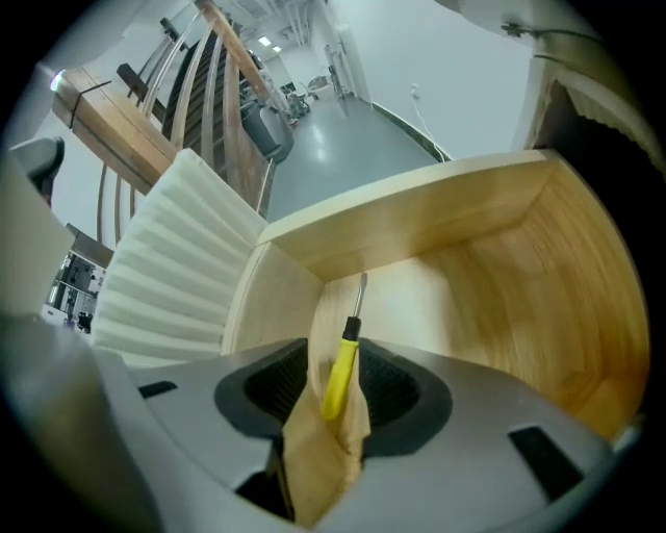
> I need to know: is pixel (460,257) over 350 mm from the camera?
No
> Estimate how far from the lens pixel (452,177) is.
The depth is 87 mm.
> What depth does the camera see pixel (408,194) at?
Looks like 99 mm.
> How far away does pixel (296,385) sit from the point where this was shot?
Roughly 85 mm.
